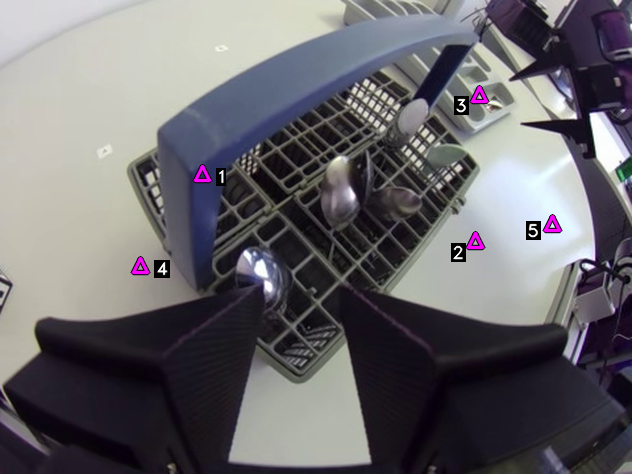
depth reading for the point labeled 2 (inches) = 14
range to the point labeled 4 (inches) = 9
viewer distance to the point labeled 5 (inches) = 17
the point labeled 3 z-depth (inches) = 19
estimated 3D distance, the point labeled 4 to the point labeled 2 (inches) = 15
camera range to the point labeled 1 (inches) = 2
